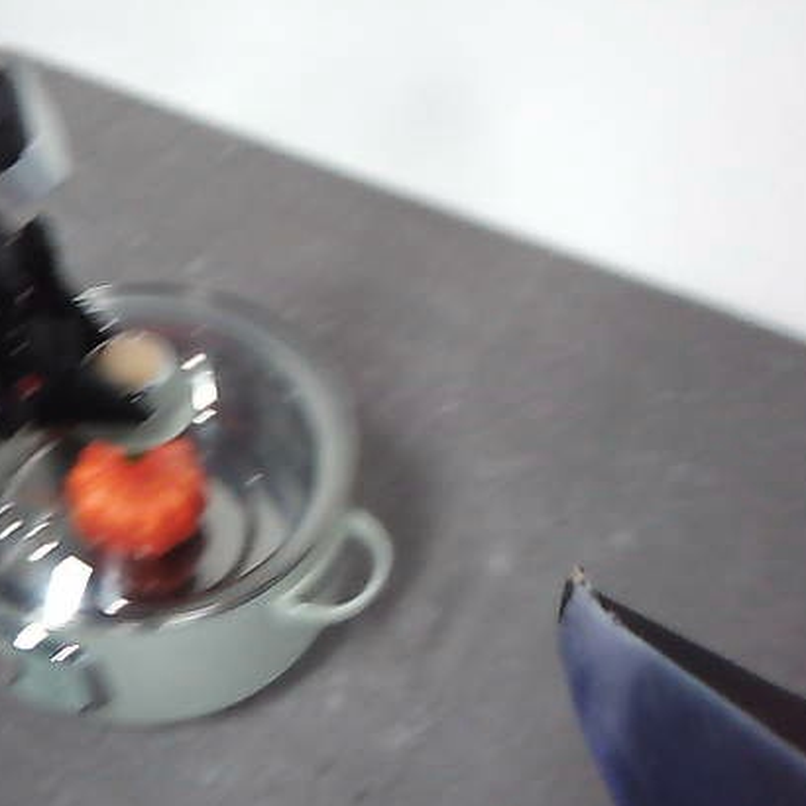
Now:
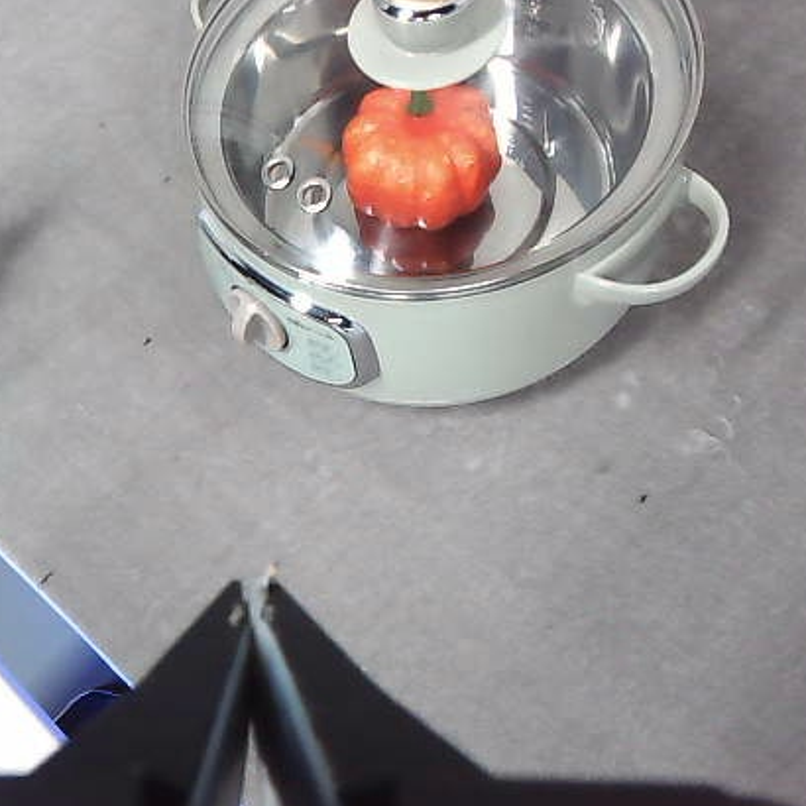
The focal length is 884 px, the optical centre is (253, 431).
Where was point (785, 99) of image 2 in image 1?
[429, 438]
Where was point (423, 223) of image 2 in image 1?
[144, 552]
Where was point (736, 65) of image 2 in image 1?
[390, 413]
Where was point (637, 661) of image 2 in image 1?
out of view
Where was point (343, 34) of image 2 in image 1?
hidden
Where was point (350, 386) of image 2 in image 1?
[83, 713]
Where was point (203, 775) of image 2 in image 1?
on the gripper
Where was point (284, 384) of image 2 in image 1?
[17, 716]
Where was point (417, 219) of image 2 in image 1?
[139, 549]
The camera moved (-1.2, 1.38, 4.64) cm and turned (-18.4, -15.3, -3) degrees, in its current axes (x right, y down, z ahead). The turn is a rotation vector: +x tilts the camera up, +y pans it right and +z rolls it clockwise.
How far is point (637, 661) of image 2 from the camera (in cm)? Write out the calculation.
Same point in image 1: out of view, so can't triangulate
Depth by eye ≈ 43.4 cm
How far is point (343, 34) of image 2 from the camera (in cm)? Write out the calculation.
Same point in image 1: hidden, so can't triangulate
Depth by eye ≈ 49.1 cm
